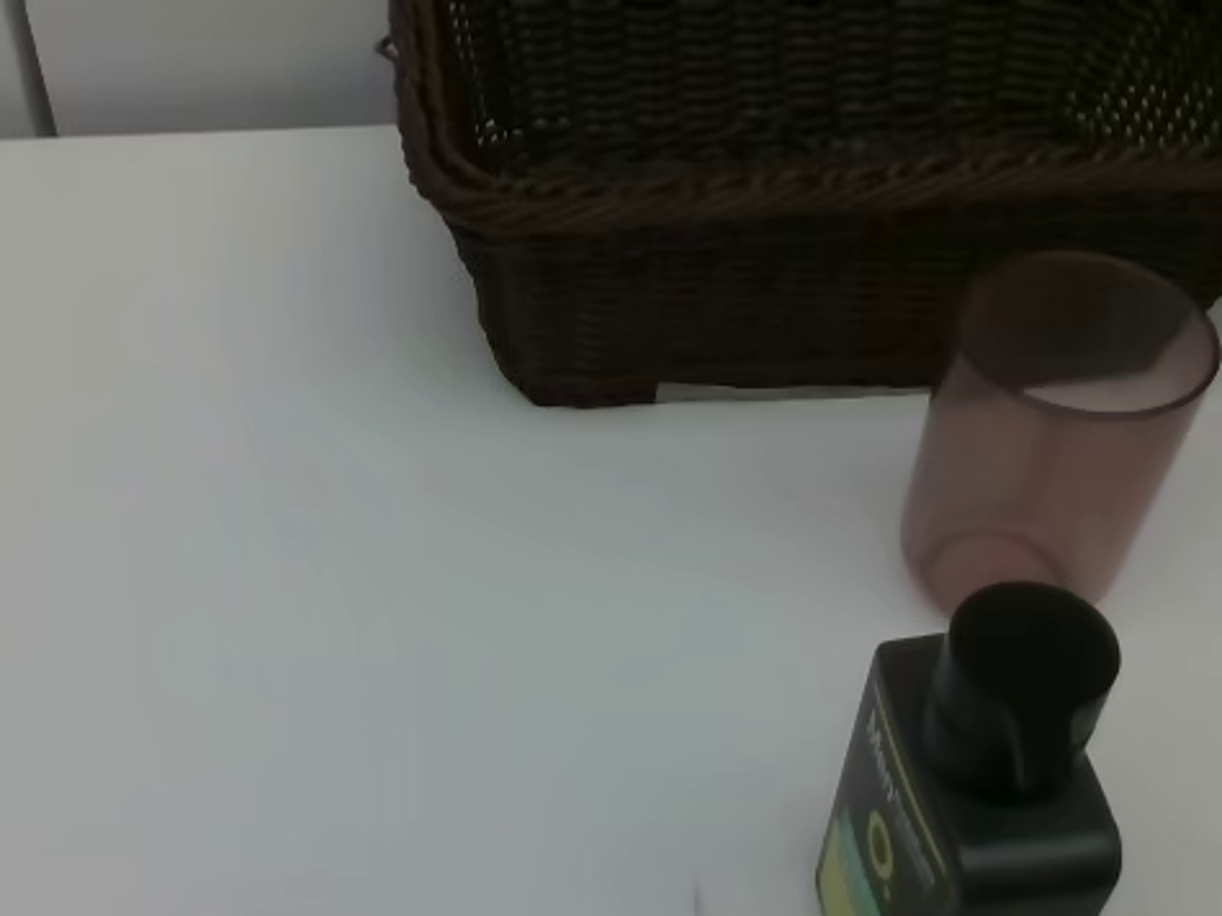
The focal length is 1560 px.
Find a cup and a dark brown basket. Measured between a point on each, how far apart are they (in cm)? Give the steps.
Cup: at (1084, 361), depth ≈ 44.8 cm
Dark brown basket: at (690, 191), depth ≈ 45.9 cm
Offset across the image ≈ 12.1 cm
Depth offset = 45.9 - 44.8 = 1.1 cm
Straight-line distance = sqrt(offset across the image^2 + depth offset^2) = sqrt(12.1^2 + 1.1^2) = 12.1 cm
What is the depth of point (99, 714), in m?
0.465
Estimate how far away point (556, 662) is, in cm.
47.4
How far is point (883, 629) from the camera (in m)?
0.480
